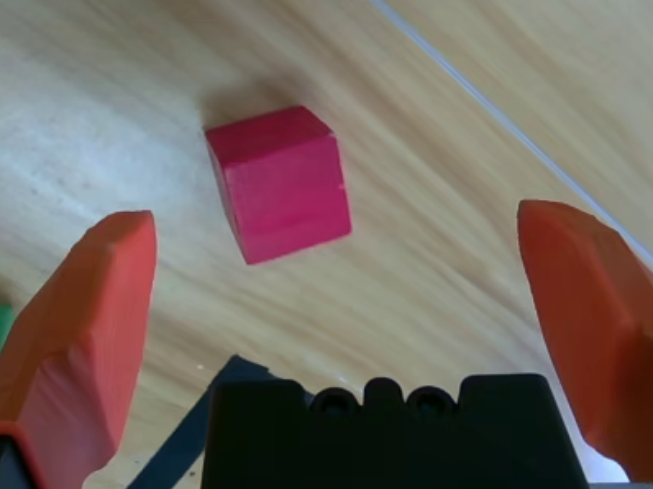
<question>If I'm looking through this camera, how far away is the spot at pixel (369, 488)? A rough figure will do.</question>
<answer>3 inches</answer>
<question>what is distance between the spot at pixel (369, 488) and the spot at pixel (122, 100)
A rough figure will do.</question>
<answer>8 inches</answer>
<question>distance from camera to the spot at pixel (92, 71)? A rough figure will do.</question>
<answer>9 inches</answer>
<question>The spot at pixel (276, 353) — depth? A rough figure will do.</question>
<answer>12 inches</answer>
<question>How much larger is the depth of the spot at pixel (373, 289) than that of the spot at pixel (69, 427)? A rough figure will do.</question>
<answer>8 inches</answer>
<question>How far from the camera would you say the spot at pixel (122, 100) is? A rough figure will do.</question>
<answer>9 inches</answer>
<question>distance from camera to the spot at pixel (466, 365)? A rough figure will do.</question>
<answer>13 inches</answer>
